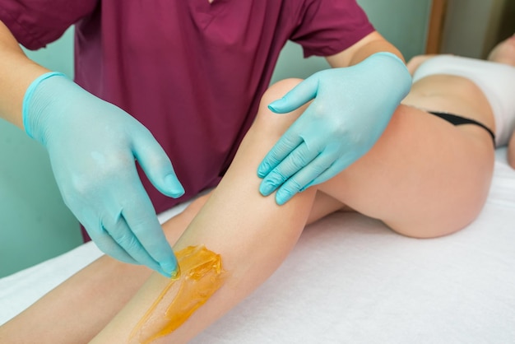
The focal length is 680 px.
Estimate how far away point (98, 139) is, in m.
0.570
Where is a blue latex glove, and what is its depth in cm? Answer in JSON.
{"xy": [104, 169], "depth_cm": 56.2}
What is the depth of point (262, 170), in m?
0.636
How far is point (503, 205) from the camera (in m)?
0.840
